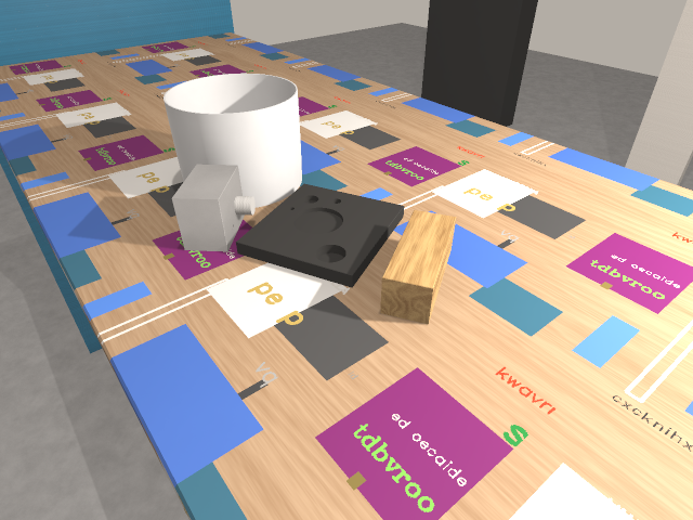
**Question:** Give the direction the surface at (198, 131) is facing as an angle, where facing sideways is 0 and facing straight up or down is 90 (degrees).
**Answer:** About 0 degrees.

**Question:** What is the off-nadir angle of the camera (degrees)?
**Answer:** About 54 degrees.

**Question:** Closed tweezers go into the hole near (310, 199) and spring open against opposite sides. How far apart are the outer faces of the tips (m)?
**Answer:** About 0.019 metres.

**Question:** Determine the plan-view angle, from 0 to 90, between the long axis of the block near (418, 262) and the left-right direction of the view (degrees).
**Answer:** About 71 degrees.

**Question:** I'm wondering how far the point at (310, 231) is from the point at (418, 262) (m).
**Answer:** About 0.142 metres.

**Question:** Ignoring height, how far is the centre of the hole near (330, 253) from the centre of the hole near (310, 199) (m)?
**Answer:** About 0.110 metres.

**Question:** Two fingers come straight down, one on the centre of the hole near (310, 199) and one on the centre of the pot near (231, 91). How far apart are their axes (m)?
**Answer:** About 0.119 metres.

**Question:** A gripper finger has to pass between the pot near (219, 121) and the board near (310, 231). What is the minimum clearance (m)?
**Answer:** About 0.014 metres.

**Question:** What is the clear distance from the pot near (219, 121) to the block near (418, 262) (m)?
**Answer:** About 0.171 metres.

